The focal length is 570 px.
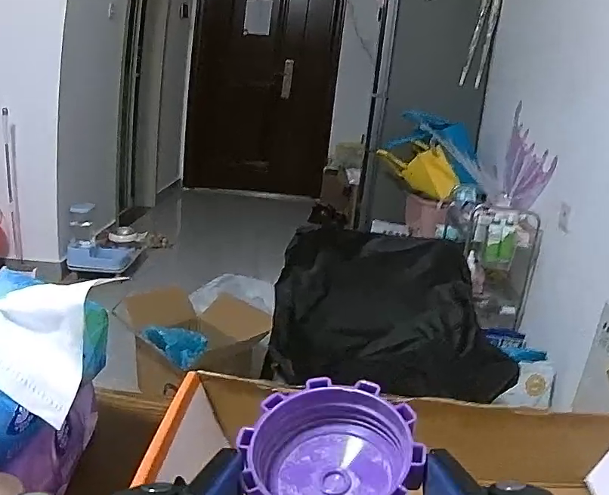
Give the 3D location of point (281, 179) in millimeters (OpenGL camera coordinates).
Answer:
(-190, 559, -4617)

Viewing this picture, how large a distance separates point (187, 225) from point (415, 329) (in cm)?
248.4

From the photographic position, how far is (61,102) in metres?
2.358

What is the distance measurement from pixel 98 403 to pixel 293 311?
34.97 inches

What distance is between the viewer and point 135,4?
3213 mm

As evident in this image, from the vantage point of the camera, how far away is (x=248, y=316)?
1.800 meters

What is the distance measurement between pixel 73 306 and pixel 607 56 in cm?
162.5

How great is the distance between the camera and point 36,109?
7.616 feet

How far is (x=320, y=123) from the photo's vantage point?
4490 millimetres

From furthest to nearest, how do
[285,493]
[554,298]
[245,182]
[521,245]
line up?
1. [245,182]
2. [521,245]
3. [554,298]
4. [285,493]

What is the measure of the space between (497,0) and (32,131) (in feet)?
7.523

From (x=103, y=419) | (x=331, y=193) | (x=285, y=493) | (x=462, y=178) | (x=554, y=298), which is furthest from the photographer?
(x=331, y=193)

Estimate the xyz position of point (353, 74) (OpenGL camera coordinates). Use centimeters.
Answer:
(37.2, 138.7, -436.0)

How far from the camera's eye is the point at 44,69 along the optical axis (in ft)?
7.446

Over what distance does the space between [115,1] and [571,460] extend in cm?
311.2

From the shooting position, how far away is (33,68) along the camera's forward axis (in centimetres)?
226.7

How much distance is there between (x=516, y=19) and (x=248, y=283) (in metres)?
1.663

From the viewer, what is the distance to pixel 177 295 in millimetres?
1885

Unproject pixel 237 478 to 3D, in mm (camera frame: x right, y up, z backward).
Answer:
(-17, -55, -128)

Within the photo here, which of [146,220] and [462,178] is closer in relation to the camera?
[462,178]

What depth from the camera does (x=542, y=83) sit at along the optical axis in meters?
1.939

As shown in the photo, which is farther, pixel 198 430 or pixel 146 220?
pixel 146 220

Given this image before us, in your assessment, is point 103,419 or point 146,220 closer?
point 103,419
